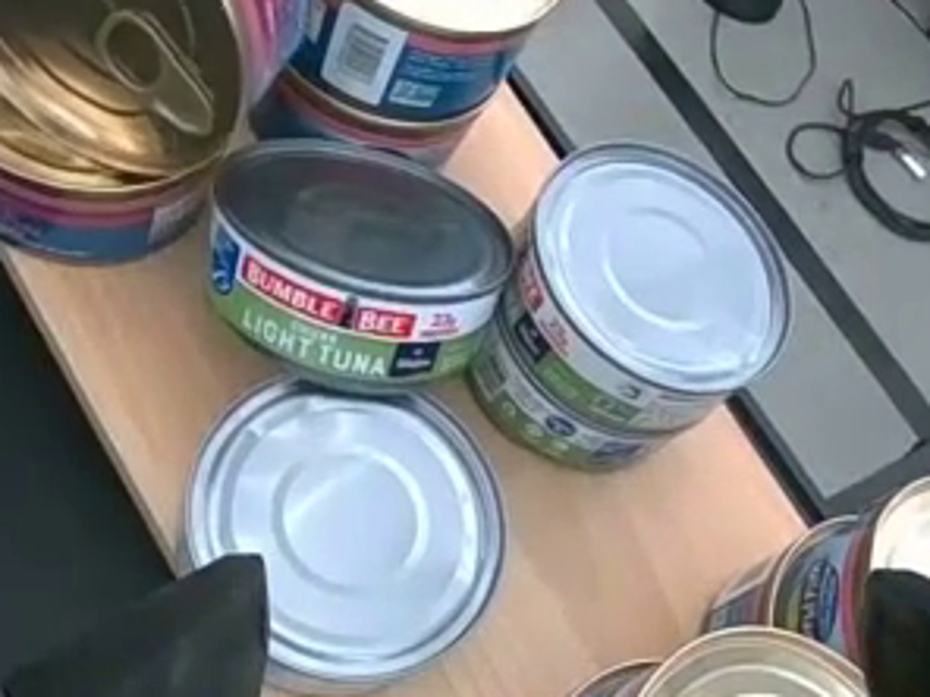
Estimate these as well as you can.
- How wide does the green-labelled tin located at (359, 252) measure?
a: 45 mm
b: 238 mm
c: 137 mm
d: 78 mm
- d
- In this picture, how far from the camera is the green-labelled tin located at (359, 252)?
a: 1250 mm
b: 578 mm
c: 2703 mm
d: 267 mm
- d
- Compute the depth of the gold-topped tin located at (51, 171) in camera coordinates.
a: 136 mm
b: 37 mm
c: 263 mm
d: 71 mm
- c
